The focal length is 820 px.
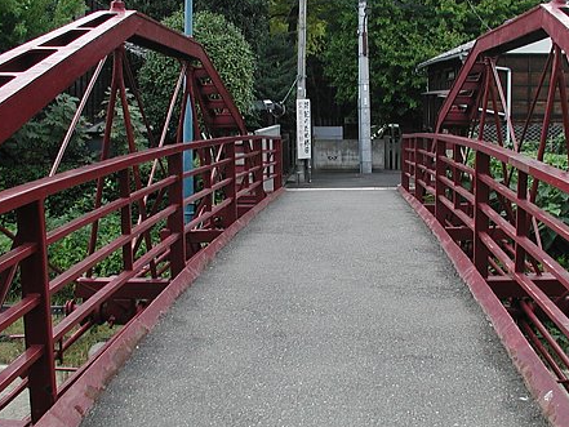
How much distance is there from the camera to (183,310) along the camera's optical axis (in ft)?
16.6

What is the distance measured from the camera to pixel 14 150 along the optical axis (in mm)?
13058

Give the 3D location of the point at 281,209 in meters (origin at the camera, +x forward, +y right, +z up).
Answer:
(9.99, -0.03, 0.05)

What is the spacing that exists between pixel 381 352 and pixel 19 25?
10.4 m

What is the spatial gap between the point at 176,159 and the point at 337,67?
22.7m

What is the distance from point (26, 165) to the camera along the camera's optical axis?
13304 mm

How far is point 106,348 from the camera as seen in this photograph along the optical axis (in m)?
4.07

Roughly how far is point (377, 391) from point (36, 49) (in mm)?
2855

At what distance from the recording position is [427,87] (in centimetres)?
2658

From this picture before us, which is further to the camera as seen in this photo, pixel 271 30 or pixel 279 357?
pixel 271 30

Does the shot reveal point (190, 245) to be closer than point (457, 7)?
Yes

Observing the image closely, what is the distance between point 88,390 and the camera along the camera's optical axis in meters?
3.67

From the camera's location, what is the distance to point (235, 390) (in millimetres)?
3799

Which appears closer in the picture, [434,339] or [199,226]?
[434,339]

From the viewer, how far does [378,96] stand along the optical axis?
28024 mm

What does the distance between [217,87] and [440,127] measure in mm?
2695

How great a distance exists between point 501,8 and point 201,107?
1938cm

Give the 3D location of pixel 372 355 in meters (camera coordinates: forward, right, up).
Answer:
(4.24, 0.45, -0.73)

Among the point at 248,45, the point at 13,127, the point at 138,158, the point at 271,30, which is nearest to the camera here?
the point at 13,127

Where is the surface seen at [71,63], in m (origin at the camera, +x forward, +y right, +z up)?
(4.76, -1.21, 0.85)

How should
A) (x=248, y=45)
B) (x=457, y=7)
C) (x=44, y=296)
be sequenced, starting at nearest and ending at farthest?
(x=44, y=296) < (x=248, y=45) < (x=457, y=7)

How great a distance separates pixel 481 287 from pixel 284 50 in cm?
2057

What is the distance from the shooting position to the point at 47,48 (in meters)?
4.99
